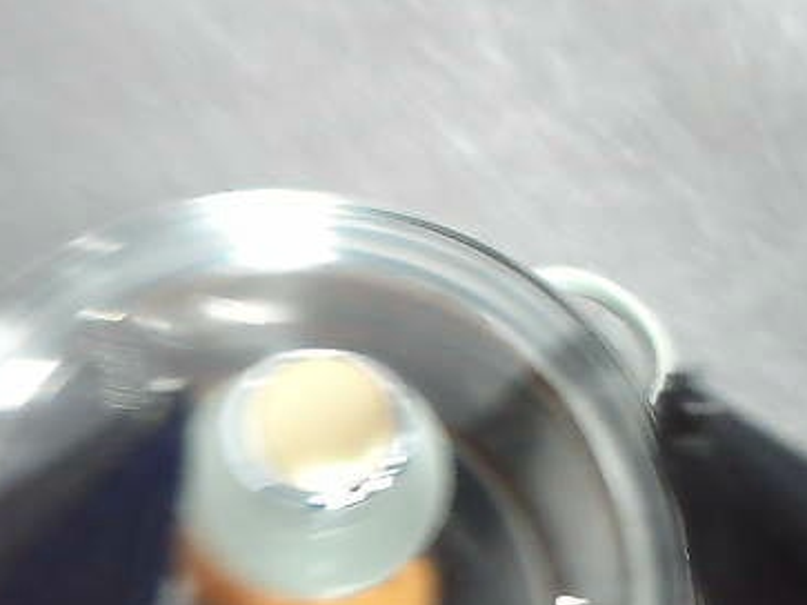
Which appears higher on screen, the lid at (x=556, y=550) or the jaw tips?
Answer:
the jaw tips
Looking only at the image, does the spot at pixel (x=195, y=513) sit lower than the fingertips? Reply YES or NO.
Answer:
YES
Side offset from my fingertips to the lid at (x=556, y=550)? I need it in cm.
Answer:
5.1cm to the right
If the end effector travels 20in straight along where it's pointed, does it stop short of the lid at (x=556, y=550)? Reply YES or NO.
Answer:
NO
